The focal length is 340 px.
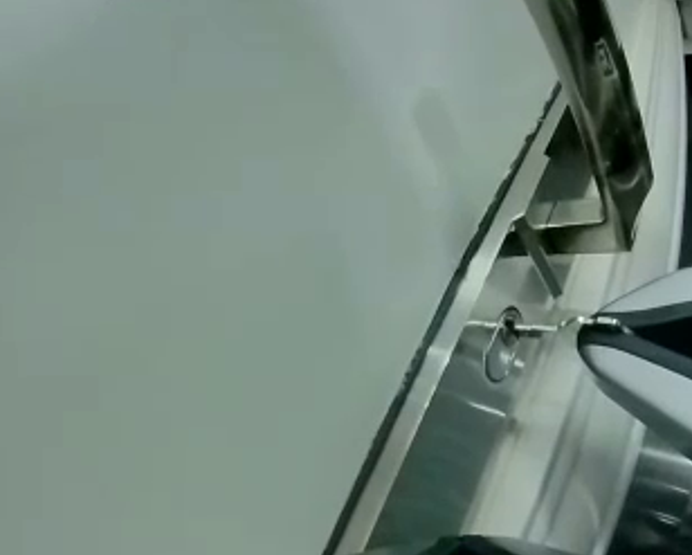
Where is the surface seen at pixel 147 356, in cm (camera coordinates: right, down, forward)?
(-5.2, 1.7, 8.6)

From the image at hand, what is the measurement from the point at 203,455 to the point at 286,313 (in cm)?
4.7

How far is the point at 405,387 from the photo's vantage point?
0.412 feet

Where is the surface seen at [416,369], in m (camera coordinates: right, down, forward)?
(0.027, 0.036, 0.128)

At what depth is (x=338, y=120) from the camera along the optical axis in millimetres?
119

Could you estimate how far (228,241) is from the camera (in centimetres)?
9.9

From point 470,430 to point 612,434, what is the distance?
12.7cm

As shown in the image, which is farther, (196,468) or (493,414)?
(493,414)

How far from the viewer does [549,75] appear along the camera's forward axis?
20.0cm

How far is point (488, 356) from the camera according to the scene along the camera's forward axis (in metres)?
0.137

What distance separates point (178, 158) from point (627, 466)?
0.968ft

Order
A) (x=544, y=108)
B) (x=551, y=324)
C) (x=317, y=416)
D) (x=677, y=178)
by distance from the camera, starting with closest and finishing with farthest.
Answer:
(x=317, y=416), (x=551, y=324), (x=544, y=108), (x=677, y=178)

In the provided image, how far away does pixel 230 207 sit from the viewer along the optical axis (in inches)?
3.95

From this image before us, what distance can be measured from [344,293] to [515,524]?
0.143 m

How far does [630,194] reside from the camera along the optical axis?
0.375 ft

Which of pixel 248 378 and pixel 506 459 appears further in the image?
pixel 506 459

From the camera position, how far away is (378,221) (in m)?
0.126

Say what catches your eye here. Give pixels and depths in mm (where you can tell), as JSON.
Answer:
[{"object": "key", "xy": [569, 329]}, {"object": "lock cylinder", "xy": [504, 347], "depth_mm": 142}]
